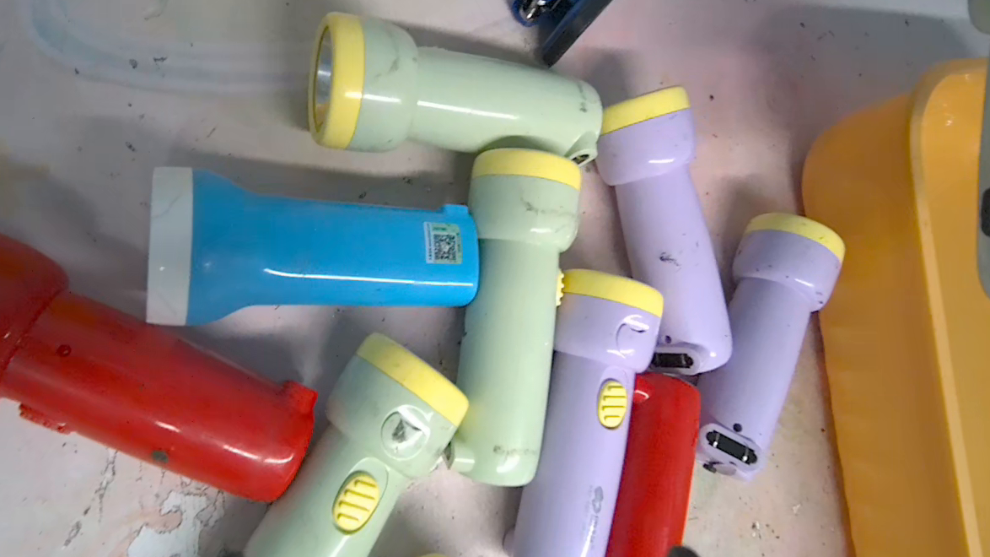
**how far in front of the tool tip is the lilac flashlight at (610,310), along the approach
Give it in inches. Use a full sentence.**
Along the gripper's pointing direction, the lilac flashlight at (610,310) lies ahead of the fingertips by 5.0 inches.

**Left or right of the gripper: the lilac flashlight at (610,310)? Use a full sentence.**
The lilac flashlight at (610,310) is positioned to the gripper's right.

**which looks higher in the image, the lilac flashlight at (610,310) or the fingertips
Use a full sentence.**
The lilac flashlight at (610,310) is higher in the image.

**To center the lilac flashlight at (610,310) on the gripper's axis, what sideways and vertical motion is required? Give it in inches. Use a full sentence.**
In gripper coordinates, pointing the fingers straight at the lilac flashlight at (610,310) calls for a shift of 2.5 inches to the right and 1.6 inches down.

